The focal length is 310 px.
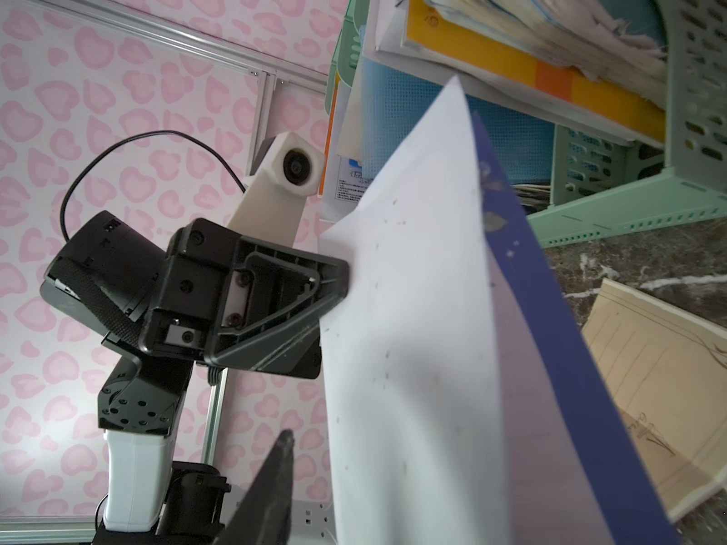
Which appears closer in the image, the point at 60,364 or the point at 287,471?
the point at 287,471

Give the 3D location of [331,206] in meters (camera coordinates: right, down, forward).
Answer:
(-0.048, -0.090, 0.446)

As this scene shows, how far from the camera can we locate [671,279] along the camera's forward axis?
0.906 ft

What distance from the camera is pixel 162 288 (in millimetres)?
141

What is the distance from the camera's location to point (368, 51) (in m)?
0.239

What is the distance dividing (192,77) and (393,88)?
58.6 cm

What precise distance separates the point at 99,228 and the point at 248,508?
0.640 feet

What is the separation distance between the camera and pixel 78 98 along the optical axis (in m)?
0.582

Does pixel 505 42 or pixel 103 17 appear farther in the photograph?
pixel 103 17

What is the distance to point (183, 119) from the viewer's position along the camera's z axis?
64.2 centimetres

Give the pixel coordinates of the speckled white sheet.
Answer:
(414, 330)

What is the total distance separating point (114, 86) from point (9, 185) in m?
0.284

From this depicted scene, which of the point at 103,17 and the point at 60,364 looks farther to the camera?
the point at 60,364

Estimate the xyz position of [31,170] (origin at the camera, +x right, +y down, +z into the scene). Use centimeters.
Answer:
(-68.6, -19.7, 57.2)

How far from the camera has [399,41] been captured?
22.8 centimetres

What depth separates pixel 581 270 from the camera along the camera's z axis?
348mm

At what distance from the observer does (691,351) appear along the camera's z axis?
25.7 centimetres

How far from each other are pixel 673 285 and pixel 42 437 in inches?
42.89
